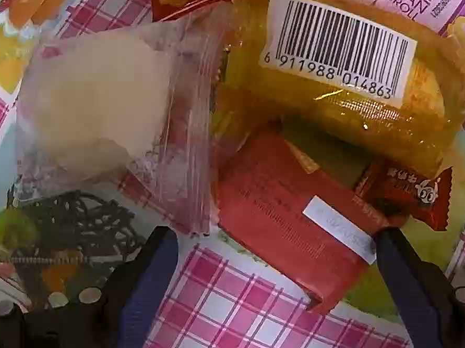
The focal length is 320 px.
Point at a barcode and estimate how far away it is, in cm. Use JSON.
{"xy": [335, 47], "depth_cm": 9.5}
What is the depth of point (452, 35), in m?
0.122
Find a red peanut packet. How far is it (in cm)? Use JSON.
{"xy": [280, 204], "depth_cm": 13.0}
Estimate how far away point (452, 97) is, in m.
0.104
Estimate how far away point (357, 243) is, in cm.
13.0
